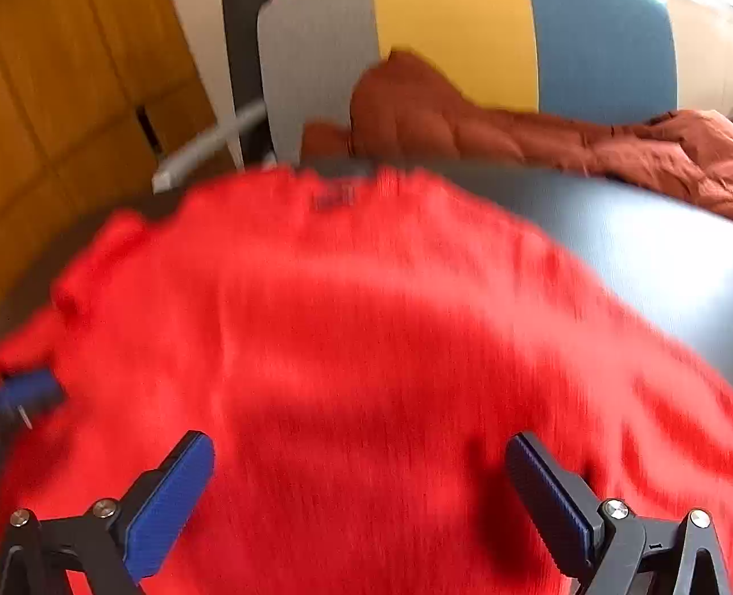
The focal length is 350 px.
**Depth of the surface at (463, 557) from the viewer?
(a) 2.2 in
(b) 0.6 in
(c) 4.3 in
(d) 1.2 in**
c

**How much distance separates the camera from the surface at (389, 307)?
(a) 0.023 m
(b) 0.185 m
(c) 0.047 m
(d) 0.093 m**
b

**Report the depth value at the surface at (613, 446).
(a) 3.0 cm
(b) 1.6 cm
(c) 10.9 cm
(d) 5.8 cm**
c

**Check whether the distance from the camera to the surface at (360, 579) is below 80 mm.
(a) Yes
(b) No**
b

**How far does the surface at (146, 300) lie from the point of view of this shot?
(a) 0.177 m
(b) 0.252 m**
b

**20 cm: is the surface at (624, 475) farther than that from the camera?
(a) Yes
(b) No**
b

